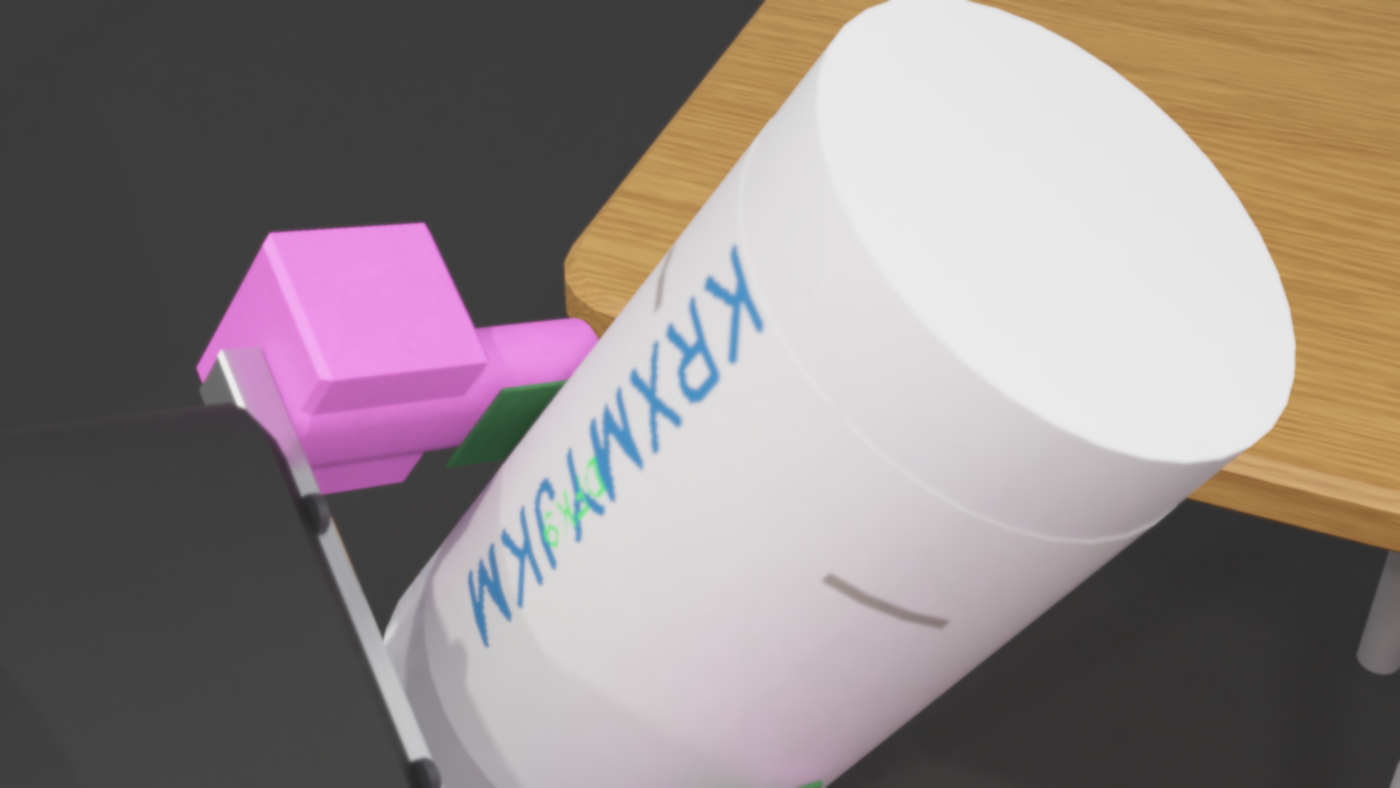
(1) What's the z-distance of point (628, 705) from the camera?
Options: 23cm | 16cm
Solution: 23cm
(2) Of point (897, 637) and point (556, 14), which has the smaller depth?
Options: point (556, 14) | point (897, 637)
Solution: point (897, 637)
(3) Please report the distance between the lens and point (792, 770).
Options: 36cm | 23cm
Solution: 23cm
